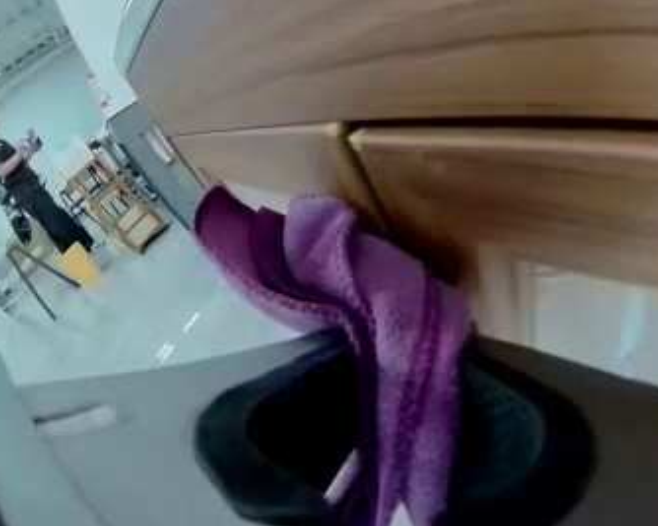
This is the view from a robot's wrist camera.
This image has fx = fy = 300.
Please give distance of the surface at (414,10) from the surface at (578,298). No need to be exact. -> 11 cm.
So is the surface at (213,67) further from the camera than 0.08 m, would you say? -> Yes.
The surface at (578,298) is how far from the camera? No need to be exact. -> 9 cm.
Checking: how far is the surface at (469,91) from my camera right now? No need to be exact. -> 6 cm.
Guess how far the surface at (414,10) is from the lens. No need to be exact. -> 5 cm.
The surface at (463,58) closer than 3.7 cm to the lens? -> No.
